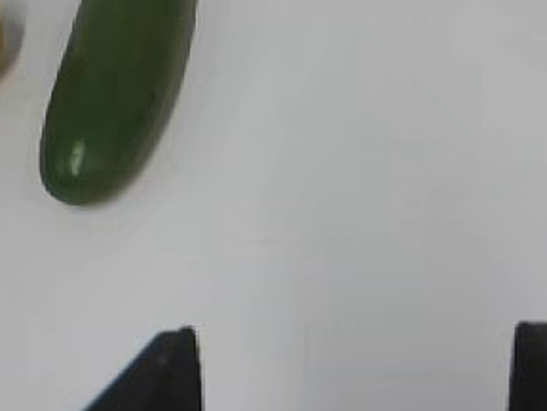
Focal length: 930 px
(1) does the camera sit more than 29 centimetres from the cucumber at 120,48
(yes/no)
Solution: yes
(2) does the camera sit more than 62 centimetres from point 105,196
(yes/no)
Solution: no
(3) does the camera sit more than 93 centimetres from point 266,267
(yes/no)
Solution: no
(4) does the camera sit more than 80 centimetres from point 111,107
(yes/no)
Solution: no
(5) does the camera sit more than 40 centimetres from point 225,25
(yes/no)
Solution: yes
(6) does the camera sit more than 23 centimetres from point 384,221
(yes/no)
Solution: yes
